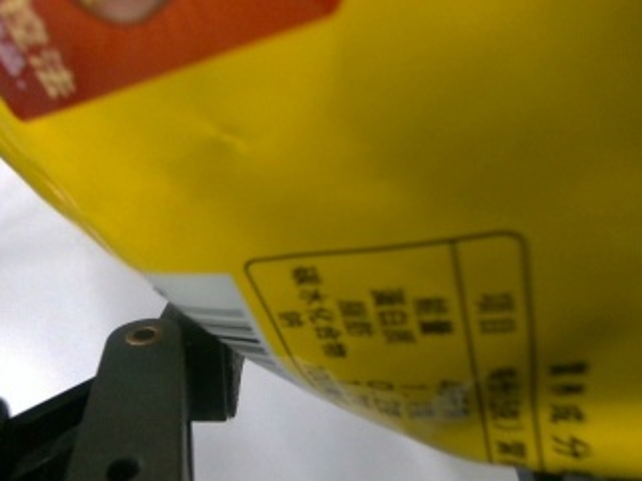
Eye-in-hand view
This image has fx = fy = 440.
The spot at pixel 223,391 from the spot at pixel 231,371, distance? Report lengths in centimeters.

0.4 centimeters

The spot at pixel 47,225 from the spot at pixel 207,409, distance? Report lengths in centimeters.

18.2 centimeters

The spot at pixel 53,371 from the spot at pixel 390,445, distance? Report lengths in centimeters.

13.1 centimeters

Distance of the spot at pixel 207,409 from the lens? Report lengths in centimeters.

7.8 centimeters

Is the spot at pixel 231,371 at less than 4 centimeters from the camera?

no

